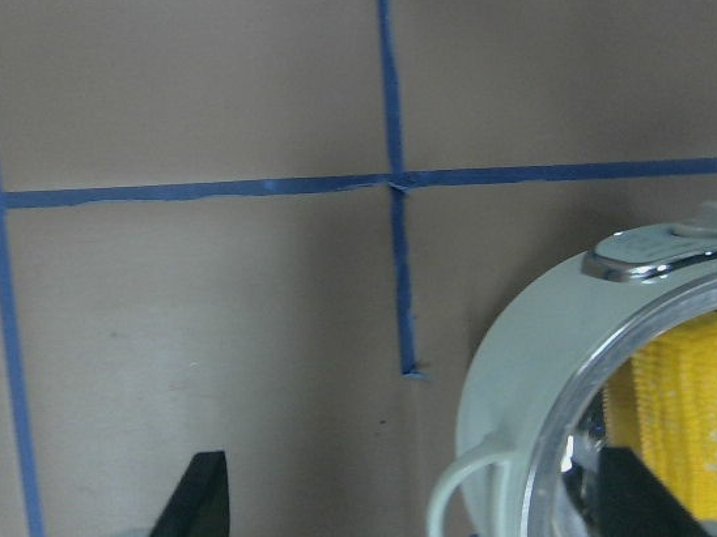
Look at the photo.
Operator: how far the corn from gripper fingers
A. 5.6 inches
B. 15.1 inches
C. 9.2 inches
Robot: C
